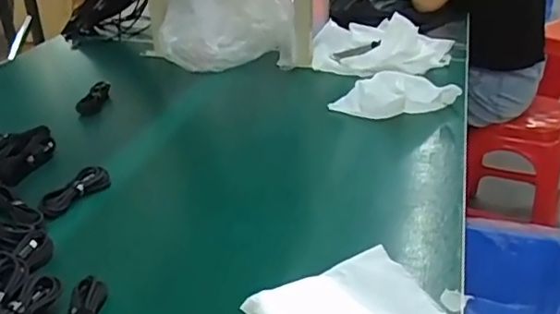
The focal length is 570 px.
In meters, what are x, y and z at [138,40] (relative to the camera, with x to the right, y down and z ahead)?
(-0.388, -0.320, 1.566)

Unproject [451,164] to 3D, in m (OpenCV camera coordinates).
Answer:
(0.246, 0.011, 0.821)

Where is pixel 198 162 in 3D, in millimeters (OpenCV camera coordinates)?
(-156, 10, 1091)

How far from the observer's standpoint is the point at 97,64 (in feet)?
5.05

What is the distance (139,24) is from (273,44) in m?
0.46

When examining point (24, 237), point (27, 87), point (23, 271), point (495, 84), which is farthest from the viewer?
point (27, 87)

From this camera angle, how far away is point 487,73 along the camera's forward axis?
1.48m

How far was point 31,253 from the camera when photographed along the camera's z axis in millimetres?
662

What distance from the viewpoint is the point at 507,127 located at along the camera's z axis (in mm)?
1603

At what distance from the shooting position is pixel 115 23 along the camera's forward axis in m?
1.60

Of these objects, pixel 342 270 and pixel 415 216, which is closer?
pixel 342 270

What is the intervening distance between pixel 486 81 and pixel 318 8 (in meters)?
0.53

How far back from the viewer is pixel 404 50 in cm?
115.1

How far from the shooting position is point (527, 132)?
1551mm

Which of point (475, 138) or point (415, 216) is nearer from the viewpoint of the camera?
point (415, 216)

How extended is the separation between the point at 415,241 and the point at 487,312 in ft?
3.29

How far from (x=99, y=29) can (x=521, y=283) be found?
1341 mm

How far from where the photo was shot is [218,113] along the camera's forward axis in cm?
115.1

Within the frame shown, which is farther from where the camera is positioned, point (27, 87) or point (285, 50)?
point (27, 87)

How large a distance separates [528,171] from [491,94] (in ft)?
1.78

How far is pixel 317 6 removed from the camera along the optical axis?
1.28 m

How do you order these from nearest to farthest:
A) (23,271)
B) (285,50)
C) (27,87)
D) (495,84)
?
(23,271) < (285,50) < (495,84) < (27,87)

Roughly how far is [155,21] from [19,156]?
2.075 ft
